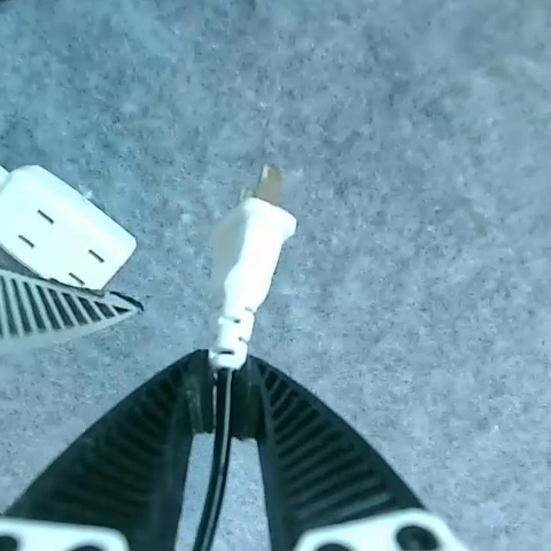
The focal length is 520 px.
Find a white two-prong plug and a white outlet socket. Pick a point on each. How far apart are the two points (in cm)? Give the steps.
White two-prong plug: pixel (250, 246), depth: about 12.3 cm
White outlet socket: pixel (56, 224), depth: about 18.6 cm
Offset across the image: about 7.2 cm
Depth offset = 18.6 - 12.3 = 6.3 cm
Straight-line distance = sqrt(offset across the image^2 + depth offset^2) = sqrt(7.2^2 + 6.3^2) = 9.6 cm
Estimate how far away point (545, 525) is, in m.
0.26
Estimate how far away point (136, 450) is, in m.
0.09
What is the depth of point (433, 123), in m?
0.20
